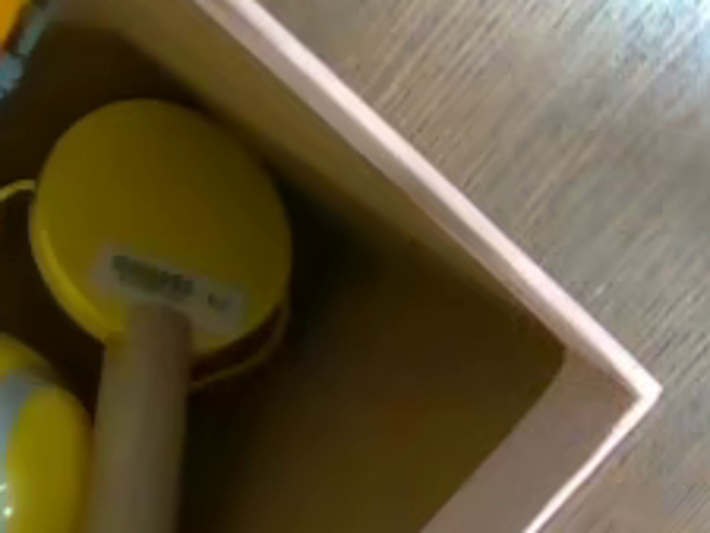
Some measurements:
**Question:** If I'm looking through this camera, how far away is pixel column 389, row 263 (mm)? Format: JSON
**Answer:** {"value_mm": 198}

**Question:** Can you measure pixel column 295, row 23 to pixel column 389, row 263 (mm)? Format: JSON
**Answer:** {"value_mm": 53}

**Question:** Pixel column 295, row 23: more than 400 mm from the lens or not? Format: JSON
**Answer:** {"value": false}

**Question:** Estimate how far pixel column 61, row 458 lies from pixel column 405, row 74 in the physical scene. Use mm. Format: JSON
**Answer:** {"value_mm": 108}

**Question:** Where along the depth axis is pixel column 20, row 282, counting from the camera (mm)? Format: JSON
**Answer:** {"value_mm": 201}

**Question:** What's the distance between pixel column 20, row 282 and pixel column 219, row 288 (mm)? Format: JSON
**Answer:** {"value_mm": 45}

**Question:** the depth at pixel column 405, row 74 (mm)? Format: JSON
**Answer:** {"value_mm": 220}

